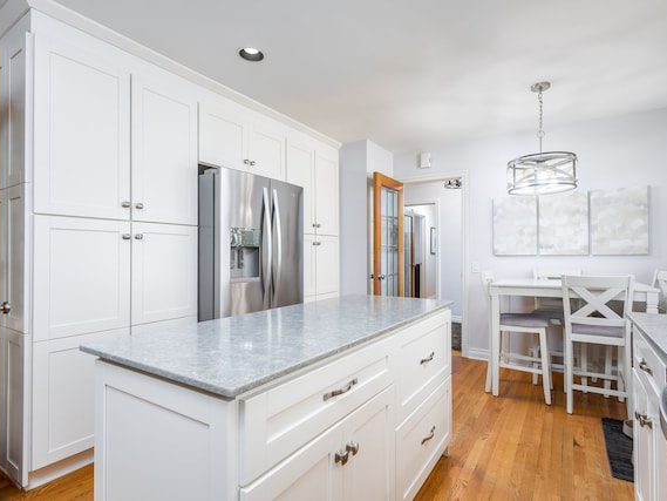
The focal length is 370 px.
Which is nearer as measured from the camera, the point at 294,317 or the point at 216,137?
the point at 294,317

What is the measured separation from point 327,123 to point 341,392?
9.60 ft

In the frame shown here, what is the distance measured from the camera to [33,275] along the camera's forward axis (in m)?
1.80

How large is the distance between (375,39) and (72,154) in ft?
5.81

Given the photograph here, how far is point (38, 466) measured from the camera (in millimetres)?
1834

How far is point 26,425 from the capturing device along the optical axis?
181cm

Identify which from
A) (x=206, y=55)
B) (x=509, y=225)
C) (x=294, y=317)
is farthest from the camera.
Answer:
(x=509, y=225)

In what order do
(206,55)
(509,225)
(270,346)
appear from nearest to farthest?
(270,346) → (206,55) → (509,225)

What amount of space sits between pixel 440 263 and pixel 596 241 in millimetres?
3016

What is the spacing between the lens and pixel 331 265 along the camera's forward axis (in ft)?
12.9

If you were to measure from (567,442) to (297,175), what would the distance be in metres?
2.90

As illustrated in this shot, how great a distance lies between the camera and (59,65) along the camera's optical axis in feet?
6.22

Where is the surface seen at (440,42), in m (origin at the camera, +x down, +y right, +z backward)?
(-1.24, 0.64, -2.16)

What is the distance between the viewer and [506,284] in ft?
9.71

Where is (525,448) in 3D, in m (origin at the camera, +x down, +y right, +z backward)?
(1.17, 1.14, -2.12)

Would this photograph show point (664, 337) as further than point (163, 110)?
No

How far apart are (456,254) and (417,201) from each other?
1.10m

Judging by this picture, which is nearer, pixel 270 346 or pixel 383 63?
pixel 270 346

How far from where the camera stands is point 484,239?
12.8ft

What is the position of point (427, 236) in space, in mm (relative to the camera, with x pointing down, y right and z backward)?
(-279, 1859, -7173)

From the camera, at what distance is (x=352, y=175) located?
409cm

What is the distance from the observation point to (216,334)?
51.1 inches

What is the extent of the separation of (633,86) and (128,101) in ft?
11.5
